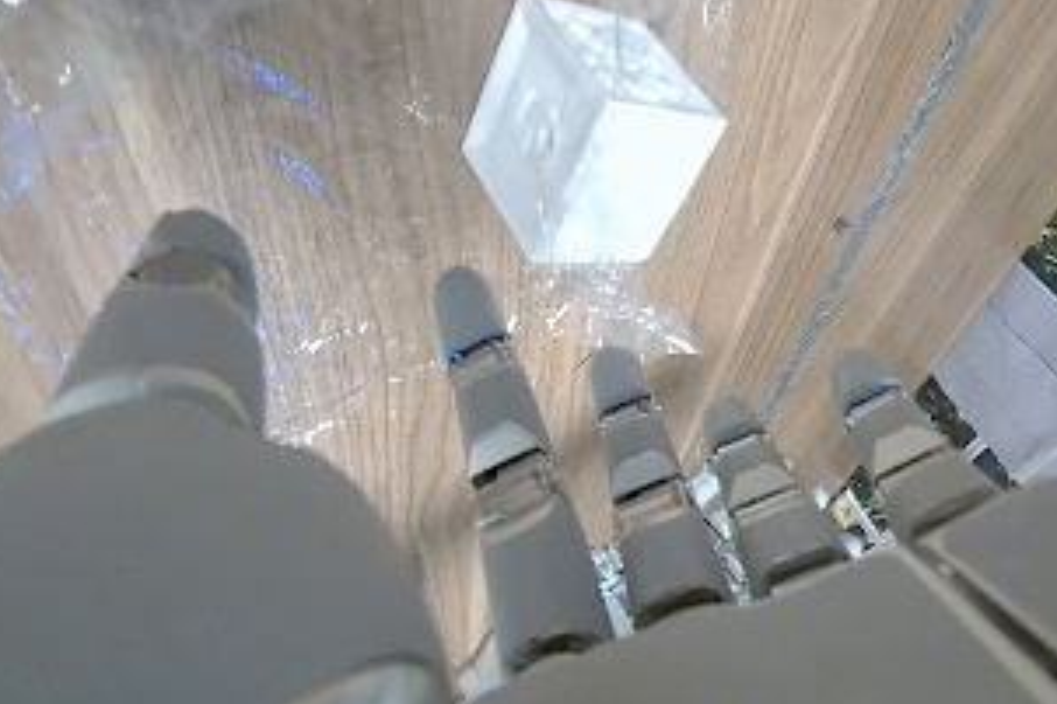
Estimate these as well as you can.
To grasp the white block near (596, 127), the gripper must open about 0.072 m.
